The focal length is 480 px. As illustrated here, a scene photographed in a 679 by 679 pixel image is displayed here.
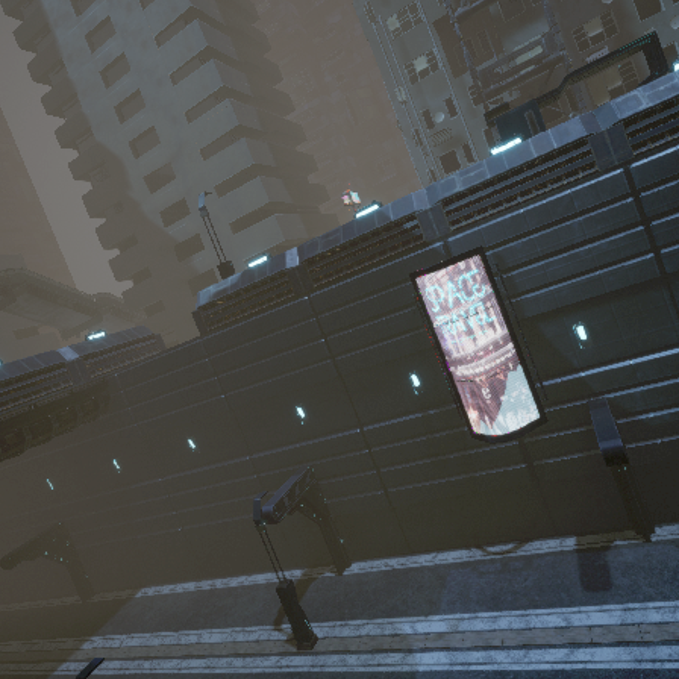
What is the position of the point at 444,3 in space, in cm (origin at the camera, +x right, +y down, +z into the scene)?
(571, -1822, 2555)

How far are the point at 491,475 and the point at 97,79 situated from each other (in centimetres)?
4132

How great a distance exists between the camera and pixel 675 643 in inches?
509

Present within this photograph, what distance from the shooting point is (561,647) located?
14.1 meters

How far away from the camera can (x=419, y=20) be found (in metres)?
28.9

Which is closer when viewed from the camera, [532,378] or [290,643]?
[532,378]

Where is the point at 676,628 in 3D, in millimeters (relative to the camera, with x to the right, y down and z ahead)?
(8946, 7625, 13260)

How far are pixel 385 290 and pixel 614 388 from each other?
8640mm

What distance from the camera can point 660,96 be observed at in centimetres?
1457

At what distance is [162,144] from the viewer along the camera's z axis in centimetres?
3739

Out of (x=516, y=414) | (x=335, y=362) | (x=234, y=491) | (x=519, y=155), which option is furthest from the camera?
(x=234, y=491)

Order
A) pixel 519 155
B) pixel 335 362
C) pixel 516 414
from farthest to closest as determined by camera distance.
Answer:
1. pixel 335 362
2. pixel 516 414
3. pixel 519 155

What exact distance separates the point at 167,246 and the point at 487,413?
30899 mm

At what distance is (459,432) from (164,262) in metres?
30.3

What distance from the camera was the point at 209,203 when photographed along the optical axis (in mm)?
37146

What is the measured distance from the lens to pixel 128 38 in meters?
36.3

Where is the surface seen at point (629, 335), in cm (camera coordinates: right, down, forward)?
(963, -16, 1616)

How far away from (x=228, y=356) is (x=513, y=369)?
12.3 m

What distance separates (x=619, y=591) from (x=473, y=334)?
9.06 m

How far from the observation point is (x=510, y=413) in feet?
60.4

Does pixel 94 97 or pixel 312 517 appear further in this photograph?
pixel 94 97

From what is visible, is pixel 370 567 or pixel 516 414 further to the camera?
pixel 370 567

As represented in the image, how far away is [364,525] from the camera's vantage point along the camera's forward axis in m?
21.8
